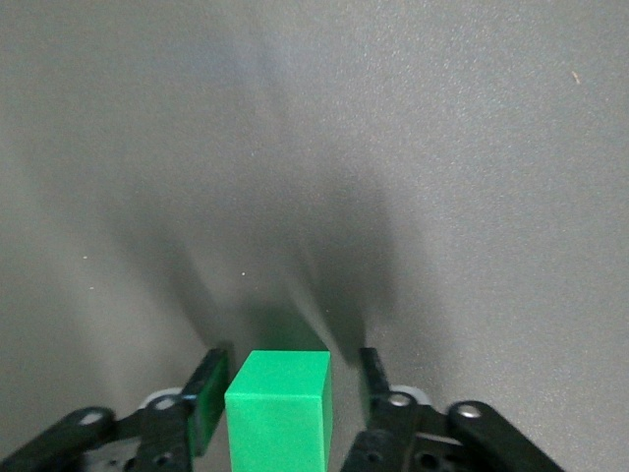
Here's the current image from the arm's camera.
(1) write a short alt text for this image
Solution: a green block between the black fingers of a robot gripper above a grey surface.
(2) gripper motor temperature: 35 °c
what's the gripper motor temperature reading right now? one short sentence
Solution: the gripper motor is at 35 °c.
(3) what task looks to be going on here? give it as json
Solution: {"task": "grasping or releasing a green block with a two-fingered gripper"}
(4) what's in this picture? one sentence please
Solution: a bright green block sits between two black gripper fingers over a plain grey surface, with soft shadows spreading out from them.
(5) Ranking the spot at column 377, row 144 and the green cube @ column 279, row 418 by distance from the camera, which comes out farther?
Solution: The spot at column 377, row 144.
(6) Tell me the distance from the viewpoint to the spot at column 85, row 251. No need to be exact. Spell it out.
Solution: Sixteen centimetres.
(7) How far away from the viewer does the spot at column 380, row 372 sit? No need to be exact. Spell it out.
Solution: Thirteen centimetres.
